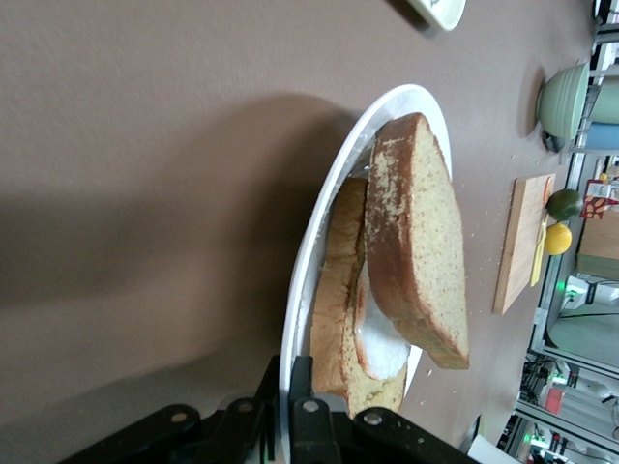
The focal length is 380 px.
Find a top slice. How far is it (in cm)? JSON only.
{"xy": [413, 221], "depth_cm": 14.1}
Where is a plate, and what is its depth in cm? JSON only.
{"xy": [407, 99], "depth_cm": 17.8}
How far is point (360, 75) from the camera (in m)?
0.218
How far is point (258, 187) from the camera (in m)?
0.172
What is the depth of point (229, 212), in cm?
16.2
